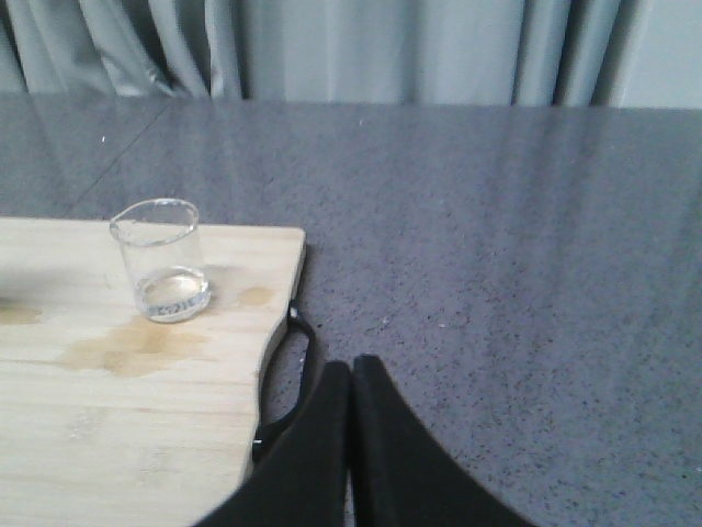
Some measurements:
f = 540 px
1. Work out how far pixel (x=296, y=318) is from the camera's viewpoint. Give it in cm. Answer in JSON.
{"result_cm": 34.3}
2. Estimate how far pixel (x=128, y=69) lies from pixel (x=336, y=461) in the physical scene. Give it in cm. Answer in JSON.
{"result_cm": 72.8}
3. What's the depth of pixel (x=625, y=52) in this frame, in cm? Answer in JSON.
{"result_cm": 64.3}
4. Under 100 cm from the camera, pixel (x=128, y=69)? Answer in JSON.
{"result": true}
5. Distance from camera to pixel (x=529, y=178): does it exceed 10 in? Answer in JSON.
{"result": true}
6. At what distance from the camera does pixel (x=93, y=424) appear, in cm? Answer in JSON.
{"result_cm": 26.8}
